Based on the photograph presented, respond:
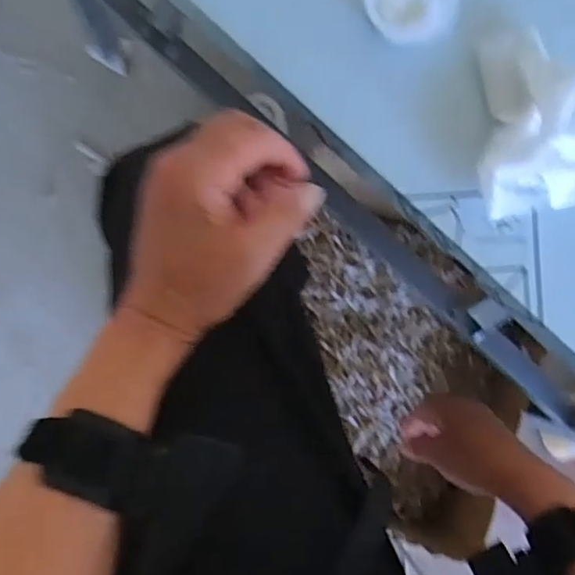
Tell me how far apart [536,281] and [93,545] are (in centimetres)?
30.4

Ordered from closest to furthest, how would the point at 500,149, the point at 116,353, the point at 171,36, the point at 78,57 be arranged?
the point at 116,353 → the point at 500,149 → the point at 171,36 → the point at 78,57

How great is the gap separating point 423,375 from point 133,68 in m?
0.57

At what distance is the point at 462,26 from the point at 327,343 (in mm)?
445

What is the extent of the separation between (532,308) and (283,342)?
0.17 meters

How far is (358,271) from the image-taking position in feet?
2.65

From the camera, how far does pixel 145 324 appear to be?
0.914 ft

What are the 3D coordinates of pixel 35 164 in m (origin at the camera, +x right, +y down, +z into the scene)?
(-0.376, -0.183, 0.902)

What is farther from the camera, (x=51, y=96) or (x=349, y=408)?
(x=51, y=96)

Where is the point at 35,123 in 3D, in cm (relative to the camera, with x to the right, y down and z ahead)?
(-36.9, -23.9, 88.9)

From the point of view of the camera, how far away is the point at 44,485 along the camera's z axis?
25.2 cm

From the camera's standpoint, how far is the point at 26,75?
864 millimetres

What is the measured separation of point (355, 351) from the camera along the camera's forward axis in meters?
0.77

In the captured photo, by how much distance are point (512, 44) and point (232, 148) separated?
213 mm

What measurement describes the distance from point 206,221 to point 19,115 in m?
0.73

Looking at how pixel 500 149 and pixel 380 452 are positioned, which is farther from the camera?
pixel 380 452

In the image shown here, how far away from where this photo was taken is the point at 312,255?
2.728 ft

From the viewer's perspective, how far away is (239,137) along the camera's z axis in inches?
11.40

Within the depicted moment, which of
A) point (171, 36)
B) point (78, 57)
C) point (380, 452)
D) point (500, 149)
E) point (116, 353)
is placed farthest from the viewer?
point (78, 57)

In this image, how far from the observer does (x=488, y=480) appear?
1.394ft

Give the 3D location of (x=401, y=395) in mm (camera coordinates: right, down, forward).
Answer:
(142, 135, 747)

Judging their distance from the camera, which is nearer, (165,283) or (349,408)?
(165,283)

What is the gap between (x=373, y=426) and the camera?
0.74 metres
